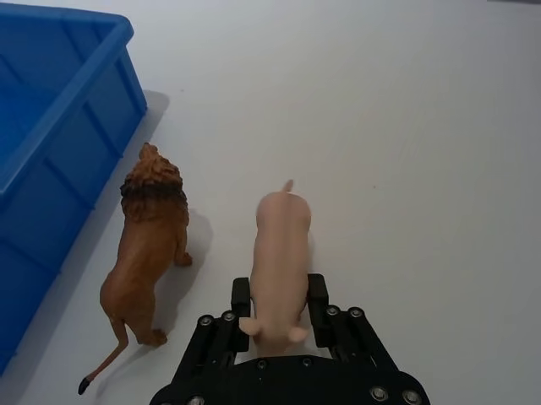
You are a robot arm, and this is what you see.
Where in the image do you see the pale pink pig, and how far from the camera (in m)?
(279, 245), 0.16 m

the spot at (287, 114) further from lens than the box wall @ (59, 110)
Yep.

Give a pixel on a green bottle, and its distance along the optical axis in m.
Can't see any green bottle.

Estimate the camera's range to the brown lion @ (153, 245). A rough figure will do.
0.16 m.

